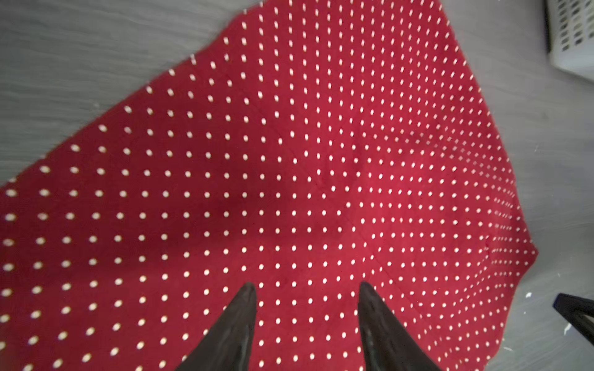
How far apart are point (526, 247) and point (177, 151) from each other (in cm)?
41.3

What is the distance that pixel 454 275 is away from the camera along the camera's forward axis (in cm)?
22.0

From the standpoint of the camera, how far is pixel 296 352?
0.506 feet

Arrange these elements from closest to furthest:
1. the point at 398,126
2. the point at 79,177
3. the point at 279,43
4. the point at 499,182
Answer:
1. the point at 79,177
2. the point at 279,43
3. the point at 398,126
4. the point at 499,182

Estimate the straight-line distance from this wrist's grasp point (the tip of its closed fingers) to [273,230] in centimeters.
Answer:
6.2

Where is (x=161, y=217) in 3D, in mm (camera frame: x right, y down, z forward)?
(-89, 23, 130)

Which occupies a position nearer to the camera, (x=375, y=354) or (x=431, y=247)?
(x=375, y=354)

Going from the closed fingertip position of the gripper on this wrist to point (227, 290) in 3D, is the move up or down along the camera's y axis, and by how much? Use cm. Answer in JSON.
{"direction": "down", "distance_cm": 2.0}

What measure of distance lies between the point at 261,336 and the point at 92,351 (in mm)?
95

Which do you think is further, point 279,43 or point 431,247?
point 431,247

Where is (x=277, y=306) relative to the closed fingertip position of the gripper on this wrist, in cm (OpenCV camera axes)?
(-1.8, 3.5, 5.4)

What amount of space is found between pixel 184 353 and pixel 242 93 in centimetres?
16.7

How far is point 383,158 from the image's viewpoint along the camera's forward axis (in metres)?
0.196

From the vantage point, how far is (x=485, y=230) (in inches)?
9.43

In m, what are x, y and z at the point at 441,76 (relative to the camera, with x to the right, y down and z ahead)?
(0.155, -0.108, 0.235)

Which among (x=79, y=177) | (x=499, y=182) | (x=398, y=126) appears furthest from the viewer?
(x=499, y=182)

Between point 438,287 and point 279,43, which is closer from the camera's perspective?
point 279,43

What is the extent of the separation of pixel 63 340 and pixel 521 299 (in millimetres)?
449

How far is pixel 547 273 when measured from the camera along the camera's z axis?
0.968 ft

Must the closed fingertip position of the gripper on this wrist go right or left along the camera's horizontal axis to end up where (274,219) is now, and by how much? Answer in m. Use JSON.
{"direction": "left", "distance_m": 0.020}

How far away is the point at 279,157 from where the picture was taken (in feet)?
0.513

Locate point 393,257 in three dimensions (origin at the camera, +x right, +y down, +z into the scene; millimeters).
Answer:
(84, 70, 195)

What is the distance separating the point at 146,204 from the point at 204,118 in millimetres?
62

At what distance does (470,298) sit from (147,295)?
0.301m

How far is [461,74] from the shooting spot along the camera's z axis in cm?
24.6

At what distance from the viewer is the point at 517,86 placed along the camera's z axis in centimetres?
29.7

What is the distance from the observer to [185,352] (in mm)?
134
